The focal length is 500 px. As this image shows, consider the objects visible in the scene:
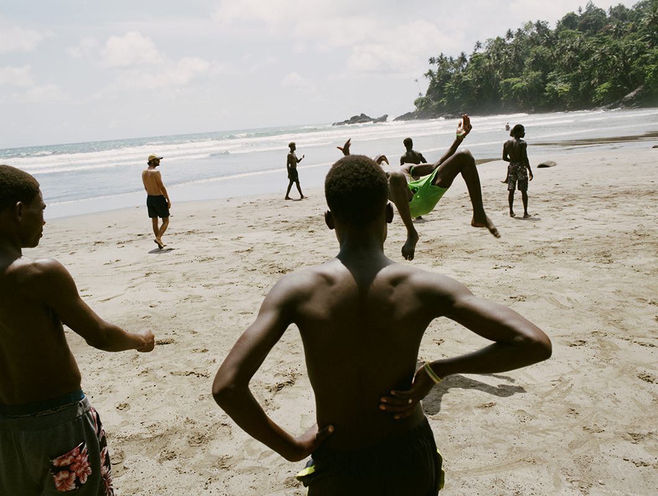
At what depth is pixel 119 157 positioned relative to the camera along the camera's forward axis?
3906 cm

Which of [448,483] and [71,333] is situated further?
[71,333]

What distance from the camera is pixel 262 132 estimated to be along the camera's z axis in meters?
72.9

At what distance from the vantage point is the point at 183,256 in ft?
31.2

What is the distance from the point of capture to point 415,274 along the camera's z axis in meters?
1.71

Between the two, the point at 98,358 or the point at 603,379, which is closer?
the point at 603,379

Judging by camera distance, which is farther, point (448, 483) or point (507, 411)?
point (507, 411)

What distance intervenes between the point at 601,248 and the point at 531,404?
488cm

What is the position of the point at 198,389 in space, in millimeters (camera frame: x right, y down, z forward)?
(-1165, 1262, 4461)

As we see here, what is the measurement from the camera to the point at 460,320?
1.63 m

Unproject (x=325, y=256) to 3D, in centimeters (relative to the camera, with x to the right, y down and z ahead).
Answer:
(-5, 15, 865)

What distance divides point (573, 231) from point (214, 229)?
785cm

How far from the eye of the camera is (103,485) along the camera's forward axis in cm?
223

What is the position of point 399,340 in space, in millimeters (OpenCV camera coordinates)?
(241, 317, 1703)

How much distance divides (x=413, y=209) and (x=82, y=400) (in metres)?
4.58

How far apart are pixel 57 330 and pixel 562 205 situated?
37.7ft

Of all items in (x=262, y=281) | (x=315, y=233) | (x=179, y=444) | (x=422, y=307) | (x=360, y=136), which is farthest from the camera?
(x=360, y=136)

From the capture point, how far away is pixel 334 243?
31.6ft

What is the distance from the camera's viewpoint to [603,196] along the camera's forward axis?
467 inches

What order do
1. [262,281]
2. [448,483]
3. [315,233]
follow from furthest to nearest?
1. [315,233]
2. [262,281]
3. [448,483]

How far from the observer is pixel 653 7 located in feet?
232

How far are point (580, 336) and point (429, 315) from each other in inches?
155

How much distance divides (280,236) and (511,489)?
8.17m
